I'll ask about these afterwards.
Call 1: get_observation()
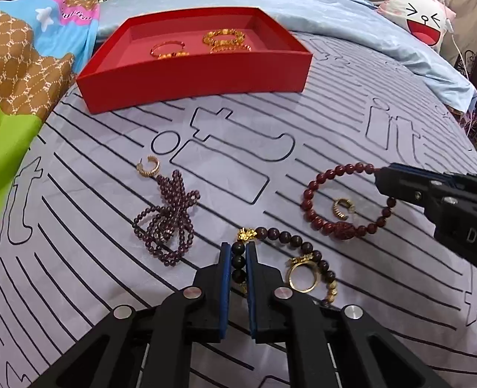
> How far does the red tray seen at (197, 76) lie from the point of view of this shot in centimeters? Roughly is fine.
19
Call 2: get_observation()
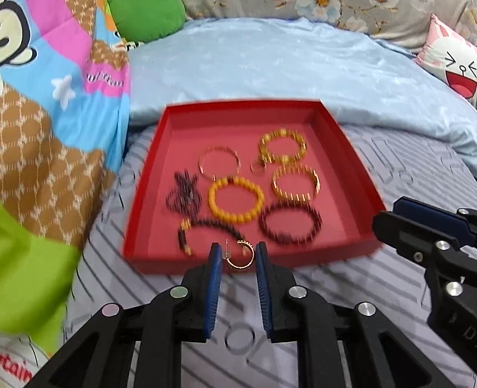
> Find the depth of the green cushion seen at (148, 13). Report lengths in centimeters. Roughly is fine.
61
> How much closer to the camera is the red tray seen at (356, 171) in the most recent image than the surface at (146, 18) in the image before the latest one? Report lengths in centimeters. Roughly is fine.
5
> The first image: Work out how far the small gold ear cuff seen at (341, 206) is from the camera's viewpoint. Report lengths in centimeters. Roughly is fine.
16
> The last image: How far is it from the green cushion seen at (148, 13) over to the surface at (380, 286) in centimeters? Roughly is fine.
100
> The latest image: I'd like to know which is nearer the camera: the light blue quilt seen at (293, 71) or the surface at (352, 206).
surface at (352, 206)
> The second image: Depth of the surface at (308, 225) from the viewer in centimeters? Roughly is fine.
23
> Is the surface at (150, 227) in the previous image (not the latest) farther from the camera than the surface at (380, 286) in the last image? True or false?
False
